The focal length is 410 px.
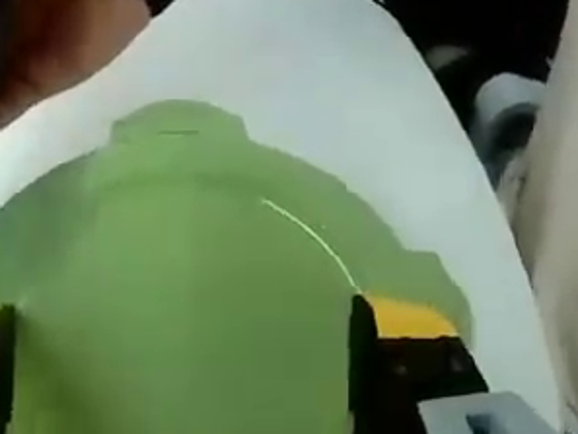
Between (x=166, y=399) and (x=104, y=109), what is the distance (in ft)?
0.684

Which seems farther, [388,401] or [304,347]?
[304,347]

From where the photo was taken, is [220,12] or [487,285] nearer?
[487,285]

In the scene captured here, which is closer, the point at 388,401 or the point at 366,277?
the point at 388,401

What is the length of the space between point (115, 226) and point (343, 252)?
2.71 inches

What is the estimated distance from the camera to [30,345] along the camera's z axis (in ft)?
0.323

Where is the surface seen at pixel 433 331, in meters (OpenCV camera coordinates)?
(0.040, 0.032, 0.105)

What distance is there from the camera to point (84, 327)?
104 millimetres

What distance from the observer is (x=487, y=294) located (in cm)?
23.0

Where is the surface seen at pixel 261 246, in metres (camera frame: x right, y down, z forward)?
(-0.008, 0.008, 0.121)

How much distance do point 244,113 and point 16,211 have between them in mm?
182

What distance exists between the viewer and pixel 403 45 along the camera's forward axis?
342 mm

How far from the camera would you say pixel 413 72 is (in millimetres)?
323

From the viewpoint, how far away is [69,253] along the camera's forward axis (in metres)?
0.107

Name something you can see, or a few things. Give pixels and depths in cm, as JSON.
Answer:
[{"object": "white bench", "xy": [355, 74], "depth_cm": 30.8}, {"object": "green lid", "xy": [170, 357], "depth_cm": 10.9}]

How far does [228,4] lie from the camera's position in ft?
1.090

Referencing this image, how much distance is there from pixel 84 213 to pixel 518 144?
55.9cm

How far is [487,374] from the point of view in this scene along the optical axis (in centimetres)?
20.5
